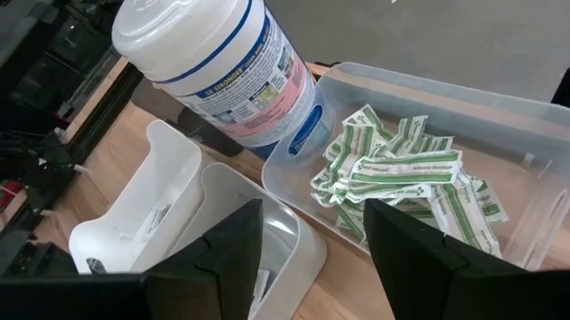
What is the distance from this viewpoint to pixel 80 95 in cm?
290.2

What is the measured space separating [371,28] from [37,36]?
137.7cm

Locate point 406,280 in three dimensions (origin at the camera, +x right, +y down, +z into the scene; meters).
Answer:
(0.031, 0.032, 0.075)

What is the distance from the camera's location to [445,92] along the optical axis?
0.22 meters

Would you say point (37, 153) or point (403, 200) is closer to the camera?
point (403, 200)

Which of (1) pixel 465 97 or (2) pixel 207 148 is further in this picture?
(2) pixel 207 148

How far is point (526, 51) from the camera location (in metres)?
1.10

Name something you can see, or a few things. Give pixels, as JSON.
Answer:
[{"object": "clear tray", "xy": [499, 116]}]

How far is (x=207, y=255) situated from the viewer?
0.06 m

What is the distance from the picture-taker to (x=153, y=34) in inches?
6.92

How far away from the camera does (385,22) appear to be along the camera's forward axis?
58.36 inches

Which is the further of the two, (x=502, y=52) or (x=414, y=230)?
(x=502, y=52)

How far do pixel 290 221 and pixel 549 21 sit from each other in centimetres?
142.0

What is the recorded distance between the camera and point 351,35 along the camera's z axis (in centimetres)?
155.7

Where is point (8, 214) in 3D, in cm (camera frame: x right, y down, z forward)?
(-64.6, 12.6, 65.4)

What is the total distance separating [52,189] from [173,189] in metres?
0.34

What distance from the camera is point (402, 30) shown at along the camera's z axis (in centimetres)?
141.4

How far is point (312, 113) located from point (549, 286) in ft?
0.81
